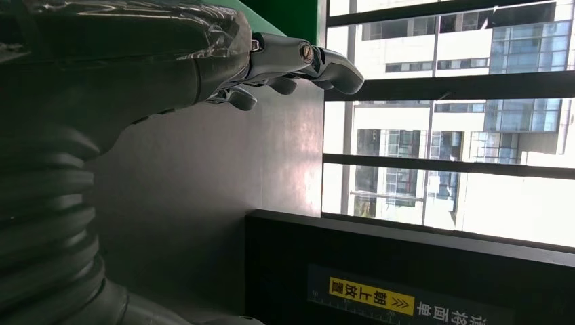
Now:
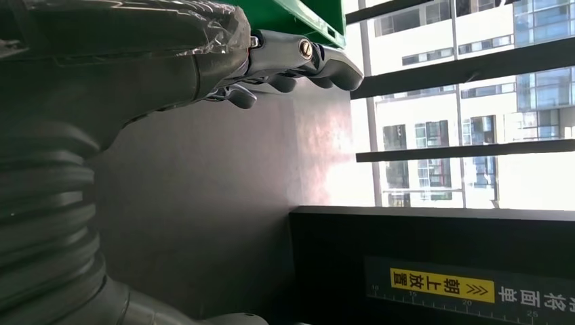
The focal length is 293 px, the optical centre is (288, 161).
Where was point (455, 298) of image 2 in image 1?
[382, 309]
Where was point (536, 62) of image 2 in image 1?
[504, 90]
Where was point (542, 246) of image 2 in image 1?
[457, 271]
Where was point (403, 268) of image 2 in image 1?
[341, 278]
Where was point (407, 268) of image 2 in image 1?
[345, 278]
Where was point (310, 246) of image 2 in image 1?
[262, 249]
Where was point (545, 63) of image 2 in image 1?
[513, 90]
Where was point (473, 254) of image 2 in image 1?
[401, 272]
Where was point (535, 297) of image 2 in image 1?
[445, 313]
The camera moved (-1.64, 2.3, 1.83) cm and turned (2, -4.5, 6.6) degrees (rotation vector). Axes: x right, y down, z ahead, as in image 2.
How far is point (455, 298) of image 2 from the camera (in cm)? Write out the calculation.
Same point in image 1: (382, 309)
Lens distortion: small
With the camera's turn undone = (382, 309) rotated by (-2, 4.5, -6.6) degrees = (428, 313)
Shift in x = 428 - 455 = -27 px
Pixels from centre = 428 - 288 = 140 px
Depth = (focal length × move right - pixels from centre × move ahead) / shift = (293 × (-1.64) - 140 × 1.83) / (-27) = (-480.52 - 256.2) / (-27) = -736.72 / (-27) = 27.3 cm
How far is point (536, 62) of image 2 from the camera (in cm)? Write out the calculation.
Same point in image 1: (504, 90)
Lens distortion: small
With the camera's turn undone = (504, 90) rotated by (-2, 4.5, -6.6) degrees = (530, 70)
Shift in y = 70 - 62 = 8 px, too small to triangulate
Depth ≈ 161.5 cm
